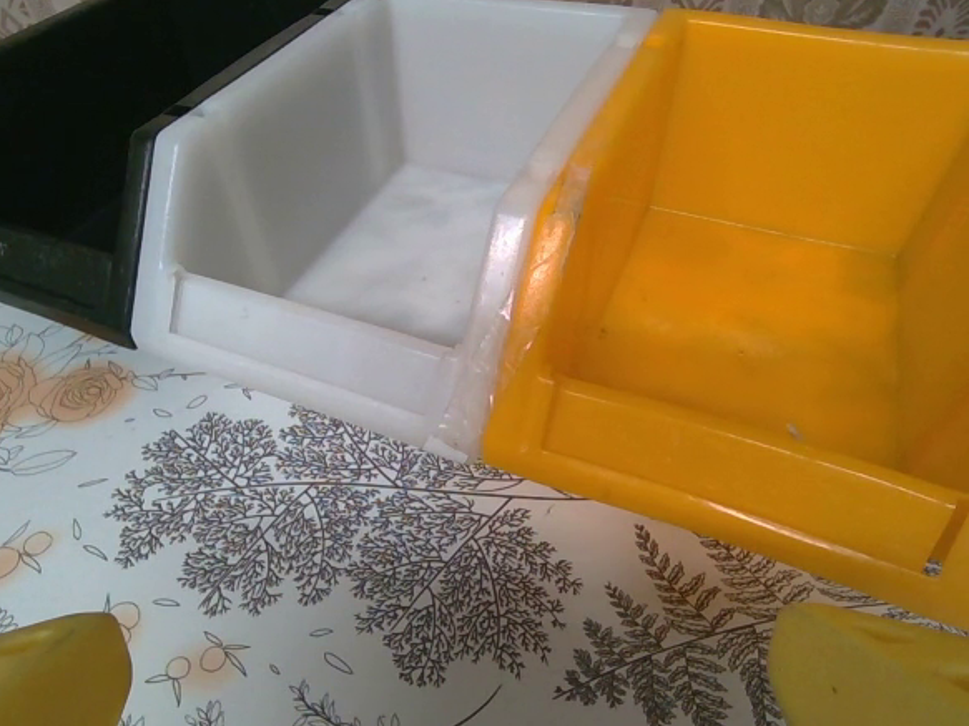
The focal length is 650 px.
**Question:** Teleop here — fingers closer to the white bin at 343,206 or the black bin at 32,135?
**Answer:** My pick is the white bin.

